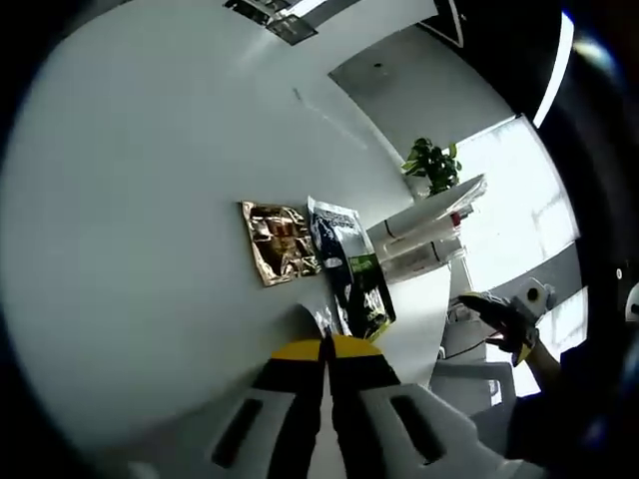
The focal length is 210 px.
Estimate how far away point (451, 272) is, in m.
2.108
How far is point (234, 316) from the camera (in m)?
0.107
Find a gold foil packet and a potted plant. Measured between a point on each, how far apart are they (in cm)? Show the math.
Gold foil packet: pixel (285, 256), depth ≈ 15.4 cm
Potted plant: pixel (426, 162), depth ≈ 92.6 cm
Offset across the image ≈ 68.7 cm
Depth offset = 92.6 - 15.4 = 77.2 cm
Straight-line distance = √(offset across the image² + depth offset²) = √(68.7² + 77.2²) = 103.3 cm
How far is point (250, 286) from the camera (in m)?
0.124
